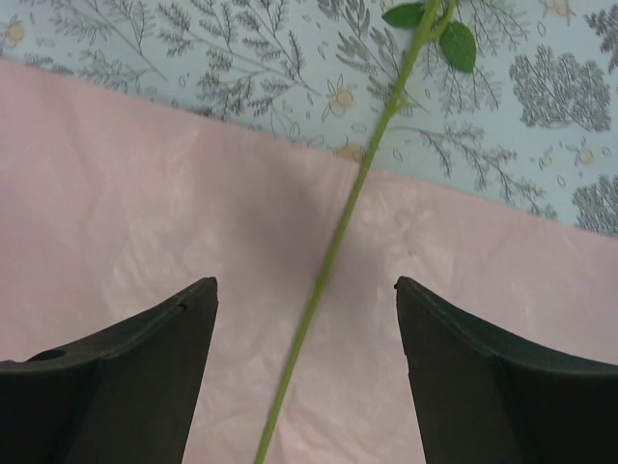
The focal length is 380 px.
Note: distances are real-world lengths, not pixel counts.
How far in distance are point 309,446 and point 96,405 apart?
0.228 metres

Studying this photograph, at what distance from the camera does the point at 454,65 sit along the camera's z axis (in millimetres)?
243

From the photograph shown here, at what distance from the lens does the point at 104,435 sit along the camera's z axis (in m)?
0.069

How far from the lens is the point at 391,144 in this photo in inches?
9.78

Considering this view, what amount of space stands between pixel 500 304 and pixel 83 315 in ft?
0.919

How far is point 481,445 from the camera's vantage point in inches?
2.98

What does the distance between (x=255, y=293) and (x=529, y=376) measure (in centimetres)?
20.8

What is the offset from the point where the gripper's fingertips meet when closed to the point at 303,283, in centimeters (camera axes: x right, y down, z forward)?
(-0.2, 1.2, 10.3)

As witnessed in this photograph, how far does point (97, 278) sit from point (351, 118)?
0.199m

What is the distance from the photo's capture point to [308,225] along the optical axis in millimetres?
250

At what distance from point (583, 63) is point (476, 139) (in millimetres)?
85

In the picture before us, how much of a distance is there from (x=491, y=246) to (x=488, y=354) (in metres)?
0.197

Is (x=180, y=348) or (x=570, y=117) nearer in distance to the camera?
(x=180, y=348)

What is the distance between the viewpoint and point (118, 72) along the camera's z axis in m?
0.248

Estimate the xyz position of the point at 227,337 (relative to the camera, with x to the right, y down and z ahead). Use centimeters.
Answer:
(-5.5, 6.8, 25.5)

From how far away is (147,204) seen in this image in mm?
250

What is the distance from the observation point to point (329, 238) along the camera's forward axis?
0.821 feet

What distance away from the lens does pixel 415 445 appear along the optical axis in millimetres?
258

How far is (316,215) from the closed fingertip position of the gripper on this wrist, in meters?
0.106

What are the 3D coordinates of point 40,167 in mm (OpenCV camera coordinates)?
(-175, -45, 244)

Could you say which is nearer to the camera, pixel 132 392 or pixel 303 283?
pixel 132 392

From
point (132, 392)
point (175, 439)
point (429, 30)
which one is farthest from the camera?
point (429, 30)

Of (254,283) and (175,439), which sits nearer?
(175,439)

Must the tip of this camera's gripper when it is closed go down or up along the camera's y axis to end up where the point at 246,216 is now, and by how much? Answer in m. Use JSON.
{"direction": "up", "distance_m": 0.032}

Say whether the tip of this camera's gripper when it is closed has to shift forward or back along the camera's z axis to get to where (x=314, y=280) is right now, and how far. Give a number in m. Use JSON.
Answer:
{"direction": "forward", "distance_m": 0.103}

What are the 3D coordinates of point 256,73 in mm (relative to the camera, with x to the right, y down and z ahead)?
(-35, -106, 247)

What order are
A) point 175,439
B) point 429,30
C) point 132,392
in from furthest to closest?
point 429,30 → point 175,439 → point 132,392
